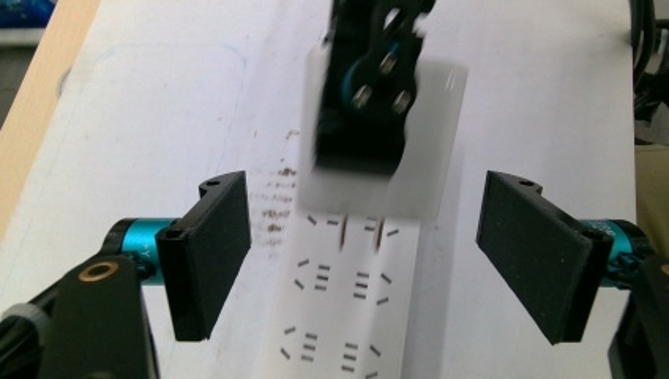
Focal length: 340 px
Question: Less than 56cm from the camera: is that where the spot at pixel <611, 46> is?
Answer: yep

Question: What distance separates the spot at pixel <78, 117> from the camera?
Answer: 33.6cm

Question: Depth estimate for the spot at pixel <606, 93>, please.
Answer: 24.1cm

